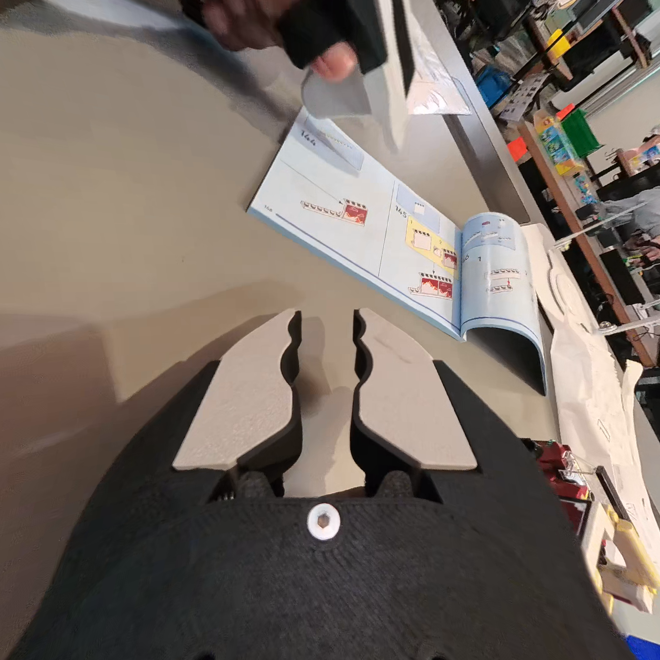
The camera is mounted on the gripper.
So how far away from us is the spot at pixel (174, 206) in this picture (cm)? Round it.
14 cm, roughly.
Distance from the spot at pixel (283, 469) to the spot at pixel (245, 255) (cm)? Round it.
Roughly 12 cm in a straight line.
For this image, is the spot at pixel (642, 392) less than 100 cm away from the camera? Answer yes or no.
no
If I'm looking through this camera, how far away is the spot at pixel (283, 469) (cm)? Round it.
The spot at pixel (283, 469) sits about 8 cm away.
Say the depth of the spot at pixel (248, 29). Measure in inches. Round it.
I'd estimate 6 in.
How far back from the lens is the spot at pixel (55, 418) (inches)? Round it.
Somewhere near 4 in.
